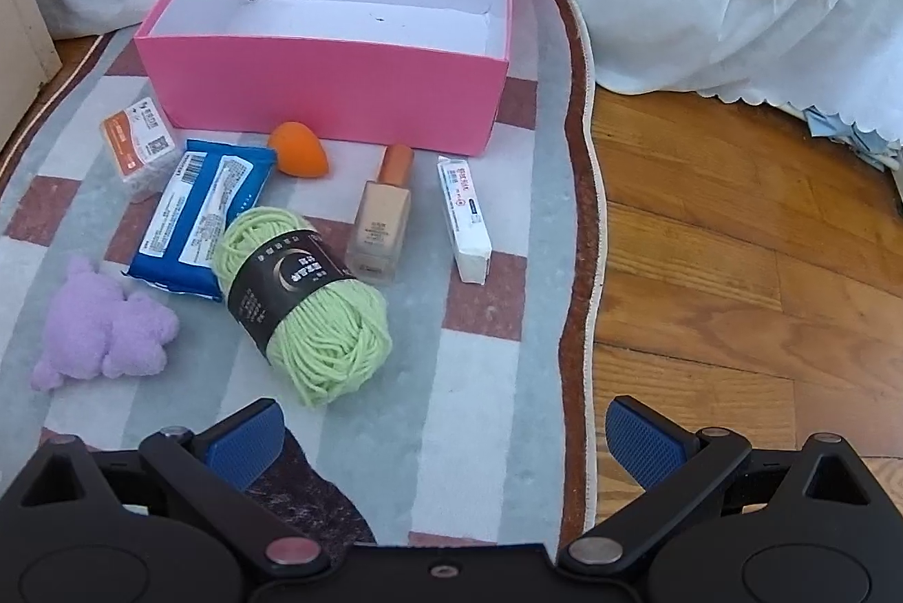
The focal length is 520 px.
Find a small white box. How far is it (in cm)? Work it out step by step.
Pixel: (462, 205)
Endpoints: (452, 158), (480, 284)
Apparent size = √((480 - 452)² + (284 - 158)²) = 129 px
True size ≈ 9.4 cm
Distance from the camera = focal length × true size / apparent size = 520 × 9.4 / 129 = 37.9 cm
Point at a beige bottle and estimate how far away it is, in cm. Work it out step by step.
Pixel: (374, 246)
Endpoints: (359, 207), (407, 219)
Apparent size = √((407 - 359)² + (219 - 207)²) = 49 px
True size ≈ 3.5 cm
Distance from the camera = focal length × true size / apparent size = 520 × 3.5 / 49 = 37.1 cm
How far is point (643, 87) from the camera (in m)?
0.498
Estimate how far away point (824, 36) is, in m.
0.421
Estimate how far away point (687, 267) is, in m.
0.422
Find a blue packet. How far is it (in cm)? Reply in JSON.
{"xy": [217, 180], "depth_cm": 34.7}
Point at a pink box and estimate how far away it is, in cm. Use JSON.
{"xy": [329, 49], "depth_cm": 32.1}
